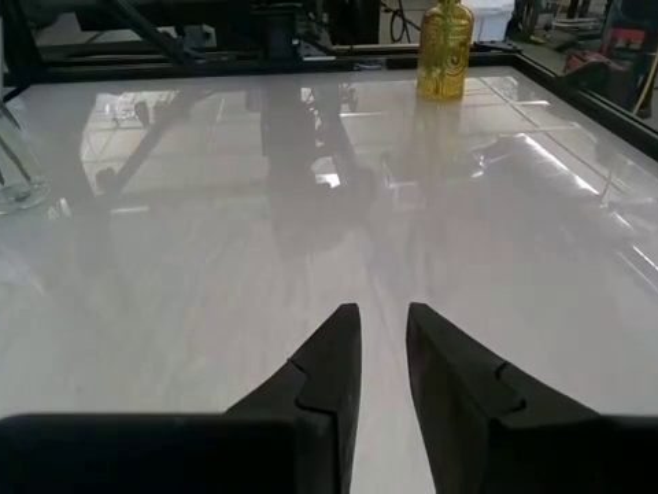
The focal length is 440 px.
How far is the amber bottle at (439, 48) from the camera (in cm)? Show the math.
Actual size ≈ 5.9 cm
Opposite edges: (420, 46), (467, 53)
Apparent size = sqrt((467 - 420)^2 + (53 - 46)^2) = 48 px
Distance from the camera = focal length * actual size / apparent size = 440 * 5.9 / 48 = 54.1 cm
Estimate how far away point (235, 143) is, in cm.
44.7
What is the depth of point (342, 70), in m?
0.659
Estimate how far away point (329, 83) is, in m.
0.611
